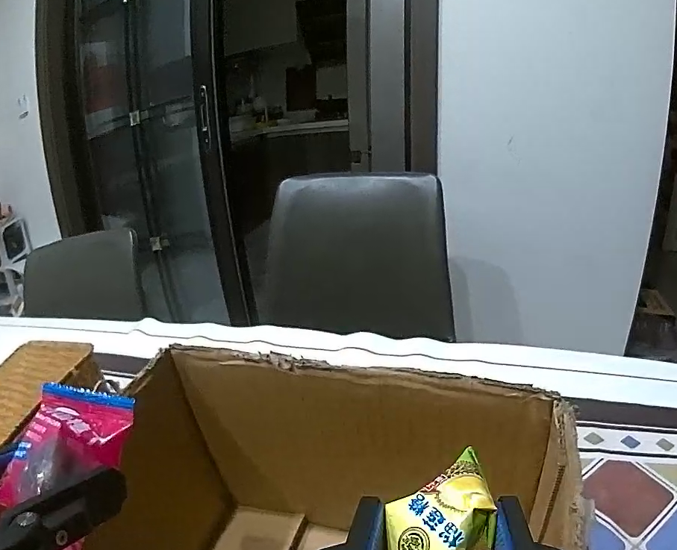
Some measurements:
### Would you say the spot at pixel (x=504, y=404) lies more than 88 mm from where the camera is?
yes

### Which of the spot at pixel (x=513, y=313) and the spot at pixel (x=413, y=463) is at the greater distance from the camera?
spot at pixel (x=513, y=313)

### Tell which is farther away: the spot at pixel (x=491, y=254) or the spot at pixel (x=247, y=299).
spot at pixel (x=247, y=299)

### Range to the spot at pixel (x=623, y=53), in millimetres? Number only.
904

